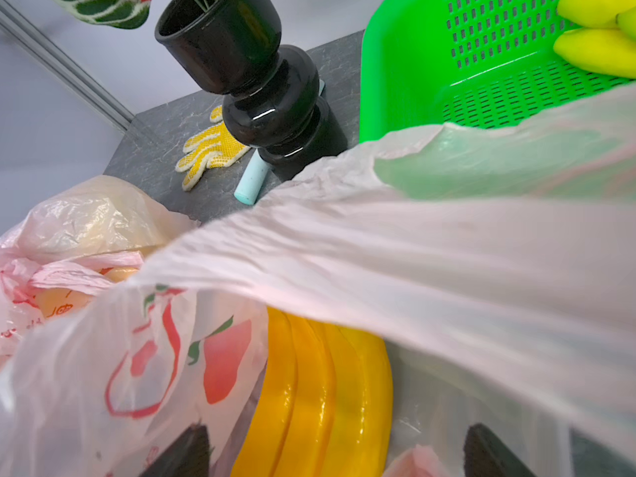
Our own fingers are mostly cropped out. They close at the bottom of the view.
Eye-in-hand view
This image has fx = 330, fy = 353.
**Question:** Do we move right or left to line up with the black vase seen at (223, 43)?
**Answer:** From what I can see, left.

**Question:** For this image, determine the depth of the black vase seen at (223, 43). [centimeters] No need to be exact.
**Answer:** Approximately 25 centimetres.

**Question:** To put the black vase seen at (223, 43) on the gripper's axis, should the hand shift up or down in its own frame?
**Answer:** Move the gripper up.

